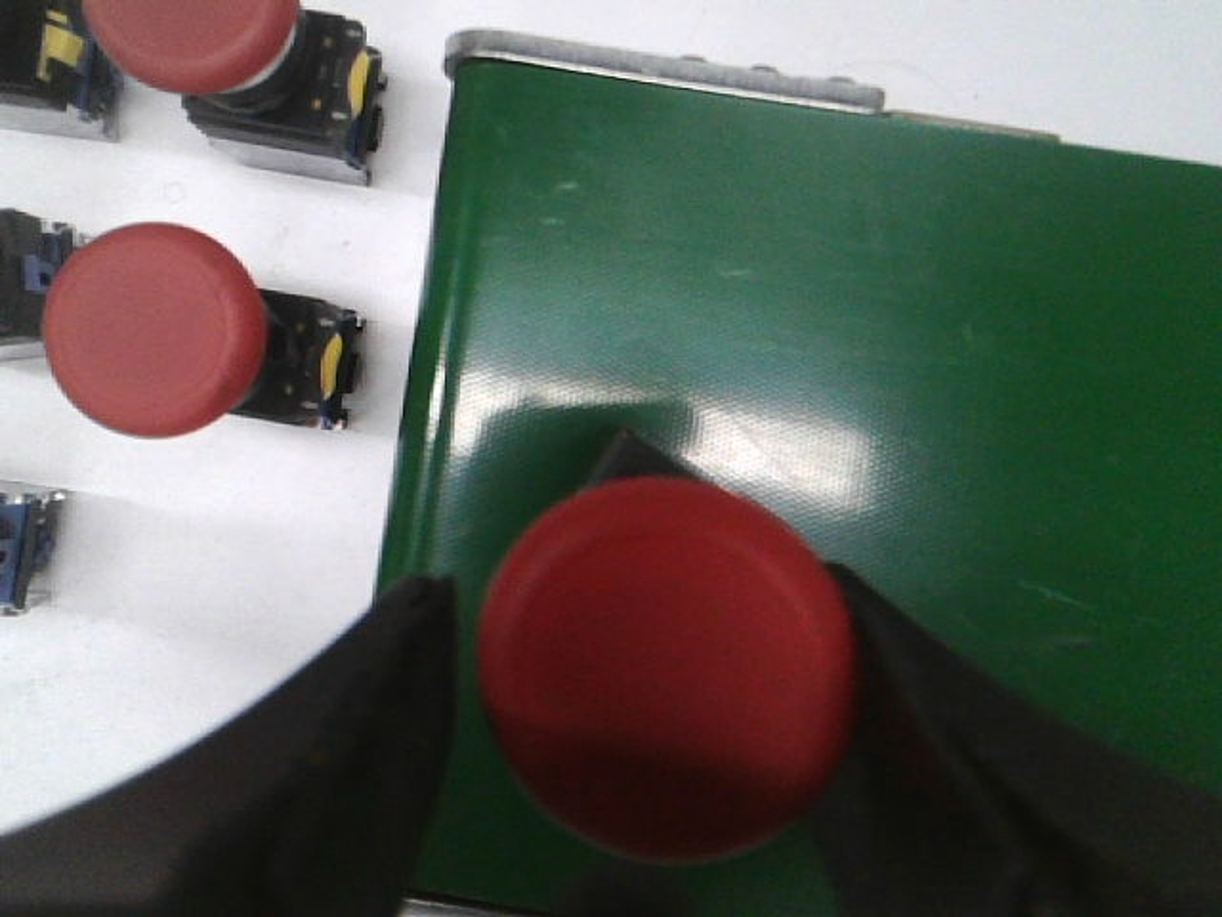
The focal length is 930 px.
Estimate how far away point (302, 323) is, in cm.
19.9
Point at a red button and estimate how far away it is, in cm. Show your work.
Location: (669, 635)
Edges: (665, 478), (665, 860)
Apparent size = 860 - 478 = 382 px
Real size ~ 3.9 cm
Distance from the camera = focal length * real size / apparent size = 930 * 3.9 / 382 = 9.5 cm
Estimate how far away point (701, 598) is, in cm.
9.7
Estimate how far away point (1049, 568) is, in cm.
16.8
